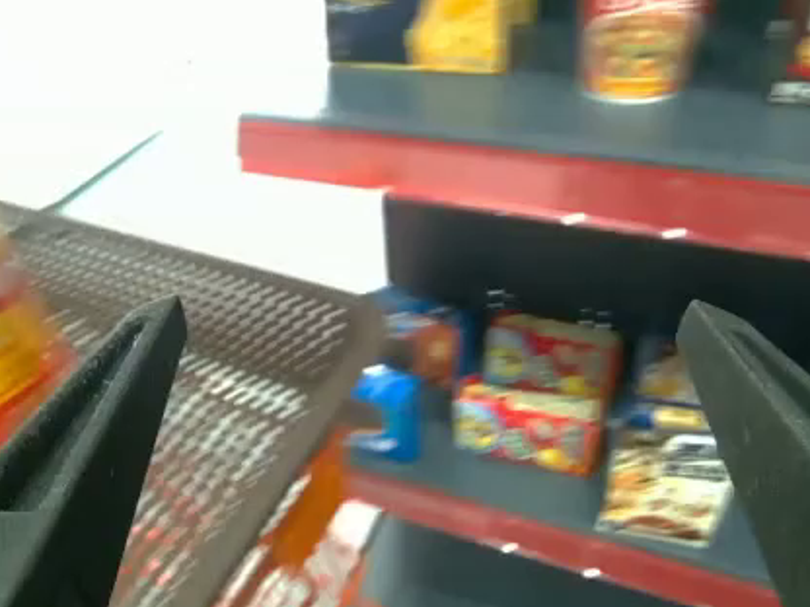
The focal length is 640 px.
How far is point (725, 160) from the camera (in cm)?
40.2
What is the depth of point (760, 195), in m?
0.394
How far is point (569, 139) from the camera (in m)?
0.426
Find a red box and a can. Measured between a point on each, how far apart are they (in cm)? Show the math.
Red box: pixel (522, 427), depth ≈ 69.1 cm
Can: pixel (639, 30), depth ≈ 43.7 cm
Difference in the image plane ≈ 30.5 cm
Depth difference = 69.1 − 43.7 = 25.4 cm
Distance = √(difference in the image plane² + depth difference²) = √(30.5² + 25.4²) = 39.7 cm
